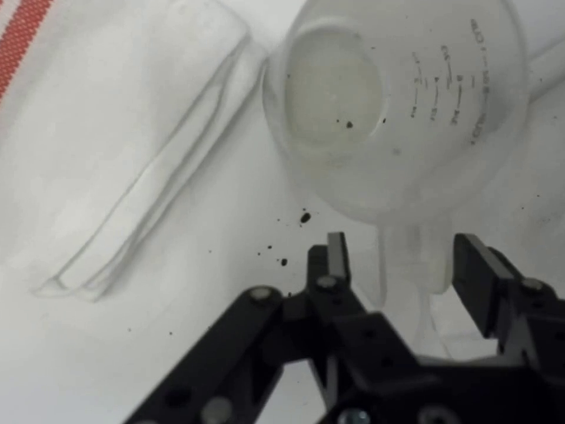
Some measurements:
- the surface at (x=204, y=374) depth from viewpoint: 9.1 centimetres
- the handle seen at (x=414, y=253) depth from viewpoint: 23.0 centimetres
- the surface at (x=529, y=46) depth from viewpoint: 21.6 centimetres
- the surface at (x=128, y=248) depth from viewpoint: 19.8 centimetres
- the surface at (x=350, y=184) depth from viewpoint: 21.3 centimetres
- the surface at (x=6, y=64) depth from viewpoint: 17.9 centimetres
